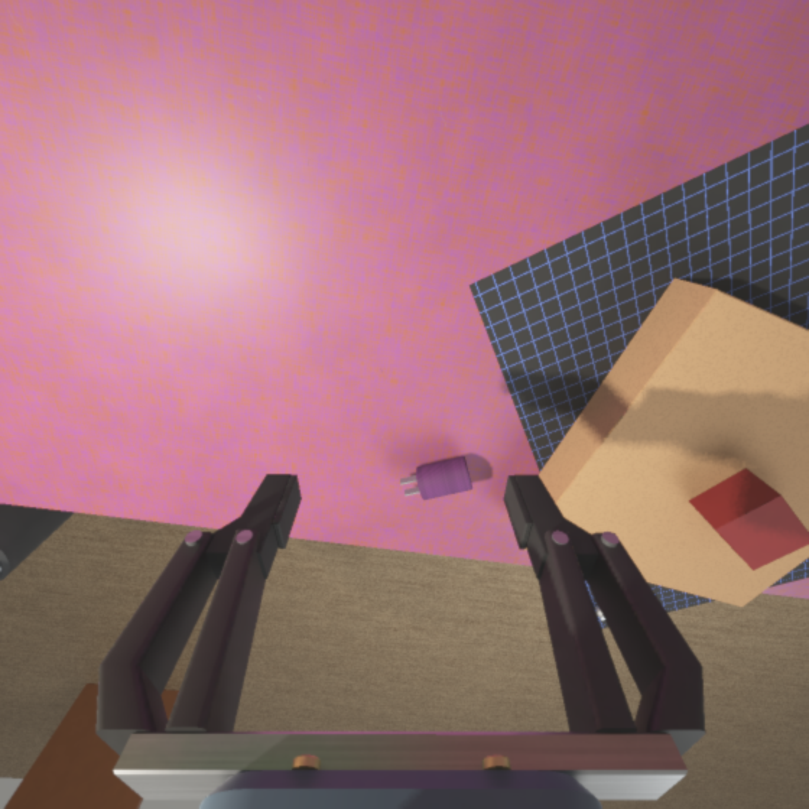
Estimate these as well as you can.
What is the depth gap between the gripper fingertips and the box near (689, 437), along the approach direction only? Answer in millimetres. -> 100 mm
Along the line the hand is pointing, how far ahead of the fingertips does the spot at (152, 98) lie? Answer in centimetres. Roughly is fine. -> 14 cm
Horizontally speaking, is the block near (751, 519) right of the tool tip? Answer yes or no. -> yes
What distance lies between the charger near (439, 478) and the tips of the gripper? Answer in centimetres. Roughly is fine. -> 15 cm
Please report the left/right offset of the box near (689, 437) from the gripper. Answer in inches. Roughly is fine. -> right: 8 in
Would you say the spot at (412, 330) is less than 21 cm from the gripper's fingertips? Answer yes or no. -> yes
